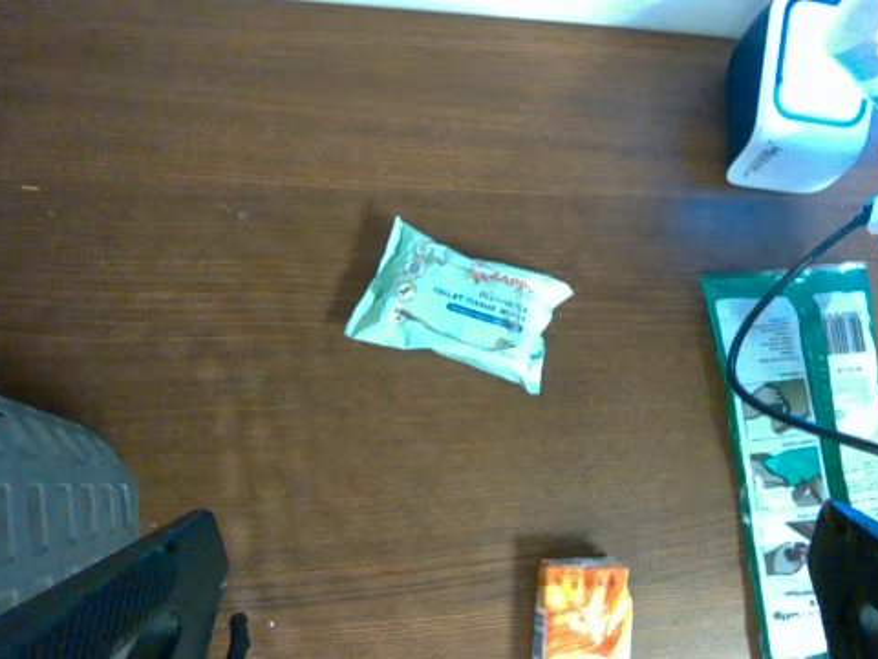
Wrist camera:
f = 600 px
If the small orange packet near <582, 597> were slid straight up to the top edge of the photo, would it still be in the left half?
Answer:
no
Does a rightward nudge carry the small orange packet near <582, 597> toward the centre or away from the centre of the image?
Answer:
away from the centre
